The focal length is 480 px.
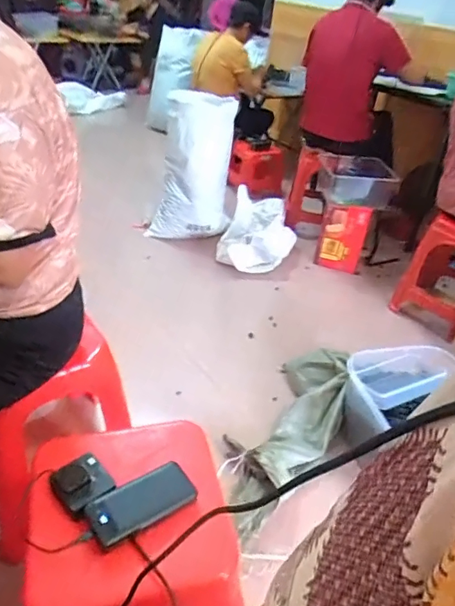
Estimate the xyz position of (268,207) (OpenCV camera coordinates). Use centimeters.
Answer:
(23.4, -55.1, 272.9)

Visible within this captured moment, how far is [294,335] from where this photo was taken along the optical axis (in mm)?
2194

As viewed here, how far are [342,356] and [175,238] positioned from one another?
1197 mm

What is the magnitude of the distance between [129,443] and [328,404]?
87.2 centimetres

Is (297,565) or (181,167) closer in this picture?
(297,565)

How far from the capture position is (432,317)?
2108 mm

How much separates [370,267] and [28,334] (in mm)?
1985

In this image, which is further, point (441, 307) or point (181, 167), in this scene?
point (181, 167)

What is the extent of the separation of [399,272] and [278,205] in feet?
2.480

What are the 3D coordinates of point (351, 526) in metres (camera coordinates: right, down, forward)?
(0.063, 0.114, 0.241)

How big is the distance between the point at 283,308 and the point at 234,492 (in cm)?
102.8

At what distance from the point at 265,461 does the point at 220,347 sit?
0.843 m

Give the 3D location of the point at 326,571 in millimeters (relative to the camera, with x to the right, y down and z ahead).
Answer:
(51, 138, 244)

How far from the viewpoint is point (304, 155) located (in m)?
2.309

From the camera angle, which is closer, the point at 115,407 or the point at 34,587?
the point at 34,587

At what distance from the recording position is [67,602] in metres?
0.615

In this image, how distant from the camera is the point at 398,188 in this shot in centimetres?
221.5

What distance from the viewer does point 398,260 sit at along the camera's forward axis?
2.553m

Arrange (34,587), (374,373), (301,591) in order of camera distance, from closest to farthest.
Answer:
(301,591)
(34,587)
(374,373)

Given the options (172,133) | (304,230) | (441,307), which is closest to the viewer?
(441,307)

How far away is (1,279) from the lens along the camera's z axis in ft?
2.387

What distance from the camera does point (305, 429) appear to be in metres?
1.419

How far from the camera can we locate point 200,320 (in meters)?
2.048
